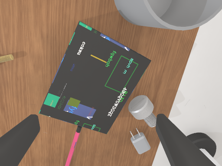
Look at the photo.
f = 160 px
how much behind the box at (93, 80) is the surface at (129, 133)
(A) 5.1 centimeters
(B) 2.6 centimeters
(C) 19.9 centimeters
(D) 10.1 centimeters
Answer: (D)
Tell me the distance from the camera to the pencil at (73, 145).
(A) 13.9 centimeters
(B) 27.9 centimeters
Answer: (B)
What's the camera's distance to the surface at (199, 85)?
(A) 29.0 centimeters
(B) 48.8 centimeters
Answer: (A)
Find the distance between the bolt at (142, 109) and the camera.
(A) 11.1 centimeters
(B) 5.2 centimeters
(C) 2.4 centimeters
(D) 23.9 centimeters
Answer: (D)
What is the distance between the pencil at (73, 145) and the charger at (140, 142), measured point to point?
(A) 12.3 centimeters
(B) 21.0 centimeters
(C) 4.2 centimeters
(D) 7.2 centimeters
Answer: (A)
